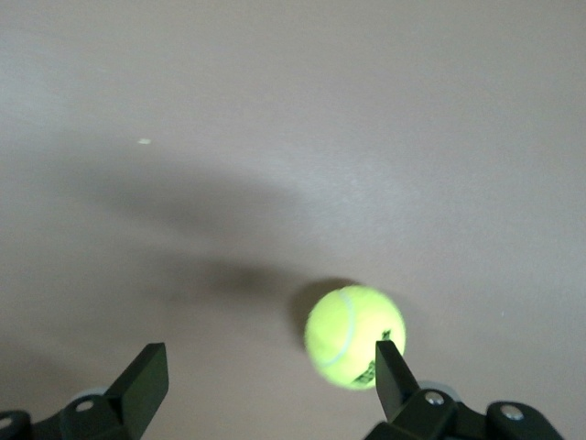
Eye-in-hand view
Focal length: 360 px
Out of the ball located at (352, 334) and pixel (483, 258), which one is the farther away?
pixel (483, 258)
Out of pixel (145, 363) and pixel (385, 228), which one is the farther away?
pixel (385, 228)
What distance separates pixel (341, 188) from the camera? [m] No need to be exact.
0.27
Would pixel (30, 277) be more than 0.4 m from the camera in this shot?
No.
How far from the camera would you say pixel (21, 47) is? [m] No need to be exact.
0.25
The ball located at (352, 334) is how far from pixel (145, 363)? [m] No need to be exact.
0.13
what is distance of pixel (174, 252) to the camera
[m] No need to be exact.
0.27
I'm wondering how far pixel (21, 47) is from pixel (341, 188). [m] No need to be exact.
0.25
